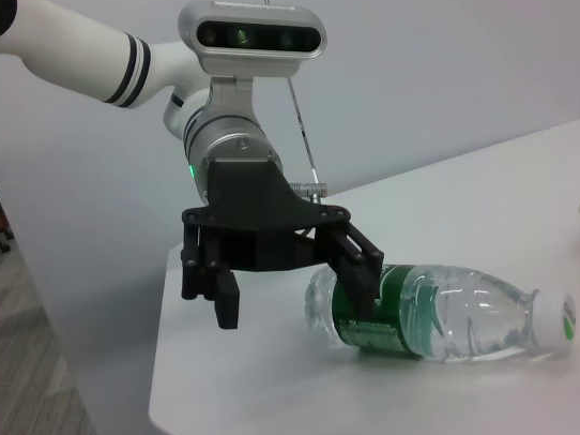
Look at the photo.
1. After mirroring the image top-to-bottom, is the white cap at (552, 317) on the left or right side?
right
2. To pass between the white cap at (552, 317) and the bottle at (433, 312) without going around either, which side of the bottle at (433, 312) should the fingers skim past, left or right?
right
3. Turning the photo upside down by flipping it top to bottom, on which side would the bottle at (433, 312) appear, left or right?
right
